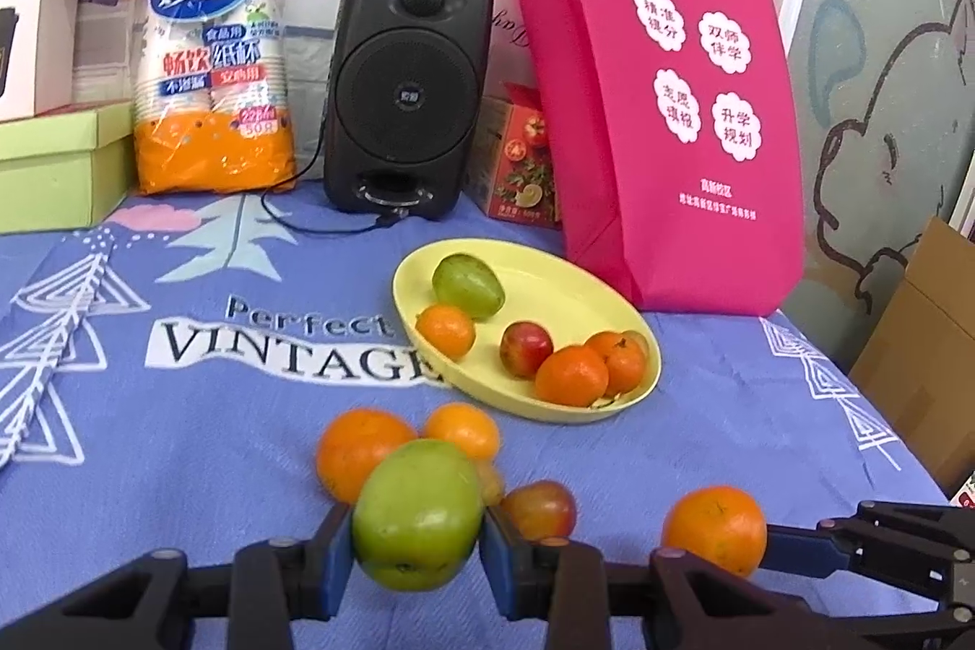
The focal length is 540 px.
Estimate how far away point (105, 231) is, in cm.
35.3
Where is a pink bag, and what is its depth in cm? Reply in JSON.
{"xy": [656, 42], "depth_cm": 38.7}
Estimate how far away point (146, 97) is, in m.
0.374
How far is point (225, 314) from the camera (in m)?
0.300
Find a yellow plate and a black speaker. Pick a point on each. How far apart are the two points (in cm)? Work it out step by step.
Yellow plate: at (547, 289), depth ≈ 40.6 cm
Black speaker: at (411, 48), depth ≈ 37.3 cm
Difference across the image ≈ 22.3 cm
Depth difference = 40.6 - 37.3 = 3.3 cm
Total distance = √(difference across the image² + depth difference²) = √(22.3² + 3.3²) = 22.5 cm
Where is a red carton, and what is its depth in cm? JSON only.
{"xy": [507, 182], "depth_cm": 47.3}
